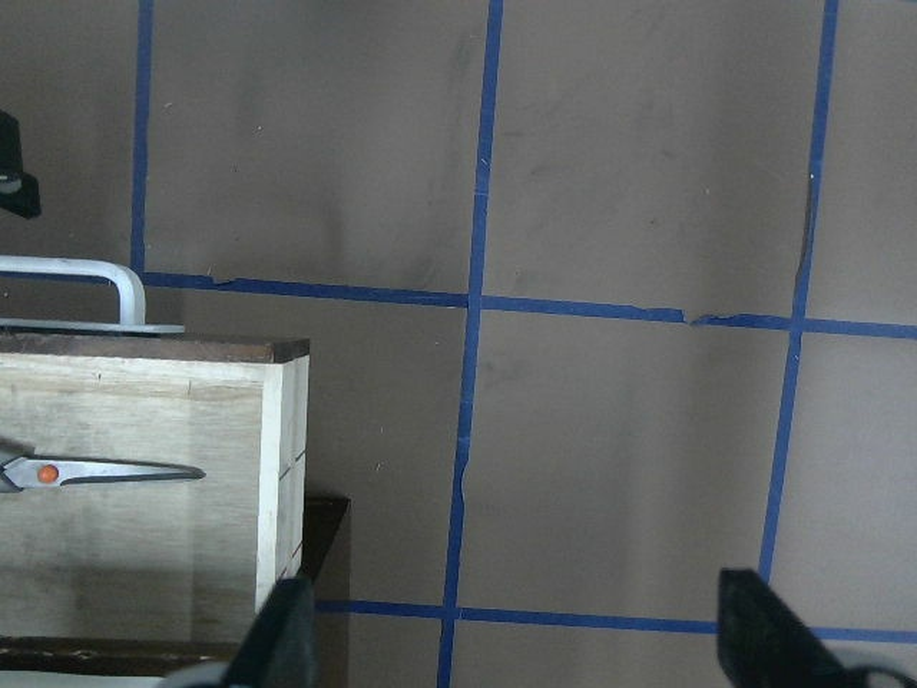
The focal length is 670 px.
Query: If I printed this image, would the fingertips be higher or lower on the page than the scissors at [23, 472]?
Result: In the image, the fingertips appear lower than the scissors at [23, 472].
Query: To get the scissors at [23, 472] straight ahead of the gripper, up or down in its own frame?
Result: Move the gripper down.
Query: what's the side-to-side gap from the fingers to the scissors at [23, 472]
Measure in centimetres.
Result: About 25.2 cm to the left, I think.
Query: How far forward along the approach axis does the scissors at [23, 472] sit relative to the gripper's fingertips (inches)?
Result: Around 7.7 in forward.
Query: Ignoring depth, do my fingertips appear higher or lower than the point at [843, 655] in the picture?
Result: In the picture, the fingertips appear higher than the point at [843, 655].
